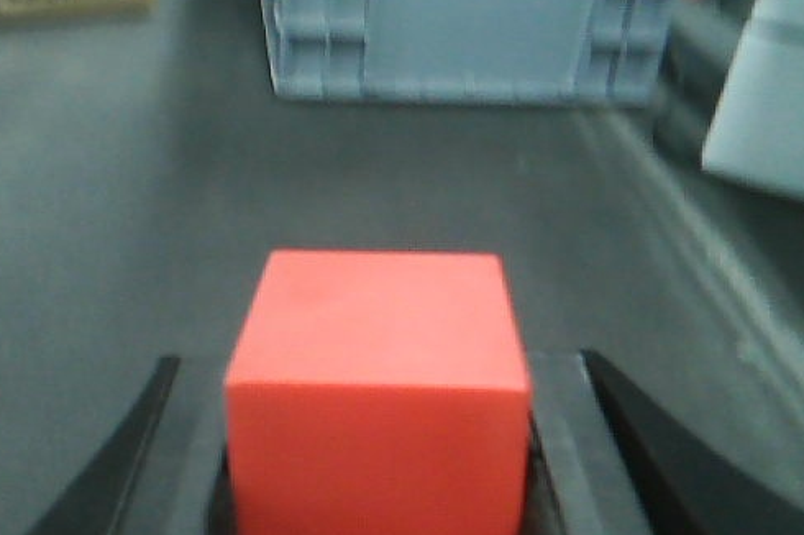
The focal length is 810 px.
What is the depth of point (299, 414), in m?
0.09
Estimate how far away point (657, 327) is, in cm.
52.0
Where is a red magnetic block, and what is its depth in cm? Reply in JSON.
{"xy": [378, 378], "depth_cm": 8.7}
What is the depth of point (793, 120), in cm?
65.1
